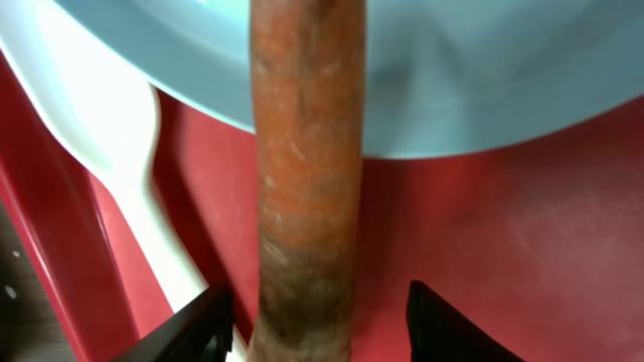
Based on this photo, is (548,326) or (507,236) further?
(548,326)

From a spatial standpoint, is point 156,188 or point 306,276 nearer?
point 306,276

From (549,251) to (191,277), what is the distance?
0.131 m

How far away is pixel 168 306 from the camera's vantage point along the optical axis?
13.3 centimetres

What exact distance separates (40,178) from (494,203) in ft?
0.472

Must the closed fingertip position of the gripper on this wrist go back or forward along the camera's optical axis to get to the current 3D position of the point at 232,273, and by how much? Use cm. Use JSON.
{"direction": "forward", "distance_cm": 2.9}

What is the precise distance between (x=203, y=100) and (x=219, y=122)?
22mm

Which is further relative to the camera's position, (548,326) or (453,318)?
(548,326)

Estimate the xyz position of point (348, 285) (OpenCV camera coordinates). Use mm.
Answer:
(6, 25, 80)

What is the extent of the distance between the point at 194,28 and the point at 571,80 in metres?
0.092

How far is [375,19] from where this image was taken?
0.269 feet

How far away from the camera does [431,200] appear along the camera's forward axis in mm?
110

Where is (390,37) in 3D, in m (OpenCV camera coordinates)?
(0.018, -0.037, 0.084)

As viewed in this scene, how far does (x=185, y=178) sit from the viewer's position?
0.105 metres

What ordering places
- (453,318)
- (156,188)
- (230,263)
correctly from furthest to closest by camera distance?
(230,263), (156,188), (453,318)

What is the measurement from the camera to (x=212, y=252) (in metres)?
0.119

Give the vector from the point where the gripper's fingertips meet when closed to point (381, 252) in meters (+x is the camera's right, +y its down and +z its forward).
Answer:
(0.023, -0.008, 0.025)

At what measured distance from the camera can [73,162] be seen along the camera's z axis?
0.331ft

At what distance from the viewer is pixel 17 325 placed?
142mm

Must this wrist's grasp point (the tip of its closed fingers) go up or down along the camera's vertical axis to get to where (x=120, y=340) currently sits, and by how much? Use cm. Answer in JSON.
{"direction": "down", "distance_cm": 3.3}

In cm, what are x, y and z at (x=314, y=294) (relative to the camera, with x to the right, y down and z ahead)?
(-0.2, 2.6, 7.6)

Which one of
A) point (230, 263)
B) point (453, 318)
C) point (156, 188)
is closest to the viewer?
point (453, 318)

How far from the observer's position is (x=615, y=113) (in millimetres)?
96

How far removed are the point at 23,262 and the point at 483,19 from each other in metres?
0.179

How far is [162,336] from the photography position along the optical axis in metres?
0.063

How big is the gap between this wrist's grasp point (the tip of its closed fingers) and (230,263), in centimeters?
4.3

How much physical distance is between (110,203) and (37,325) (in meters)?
0.084
